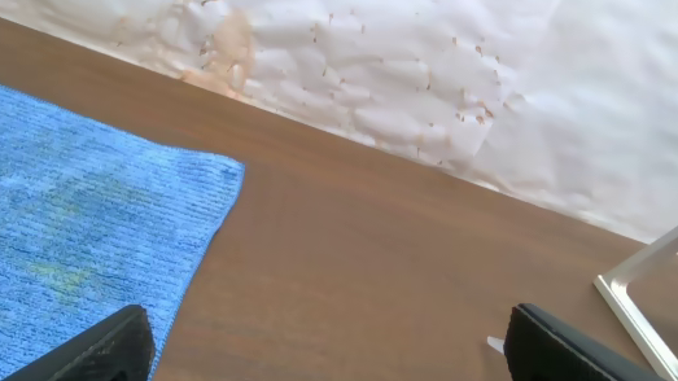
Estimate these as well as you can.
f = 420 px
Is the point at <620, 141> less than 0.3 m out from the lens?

no

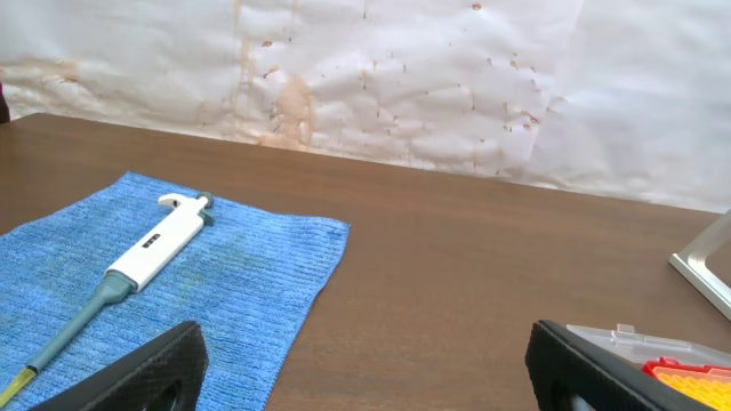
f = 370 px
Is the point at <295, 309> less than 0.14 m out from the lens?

no

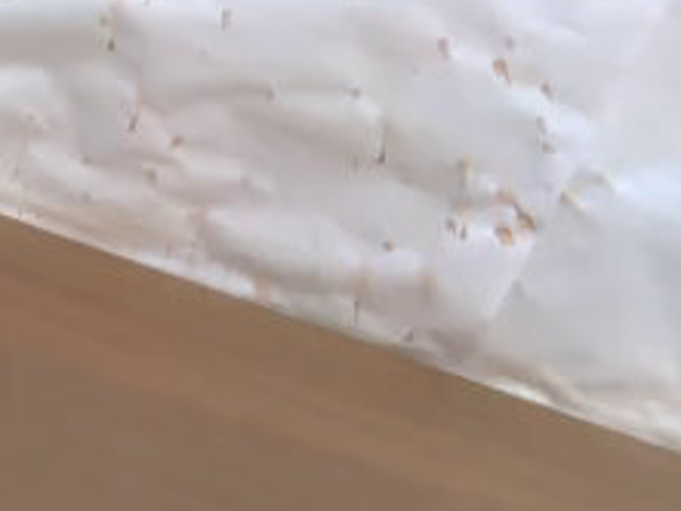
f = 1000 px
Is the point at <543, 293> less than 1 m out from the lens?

yes

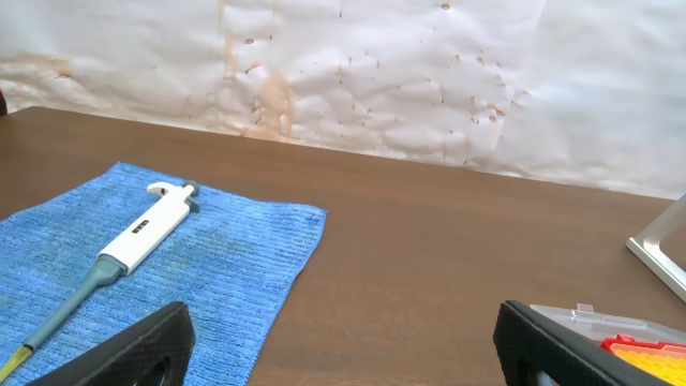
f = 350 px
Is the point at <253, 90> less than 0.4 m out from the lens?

no

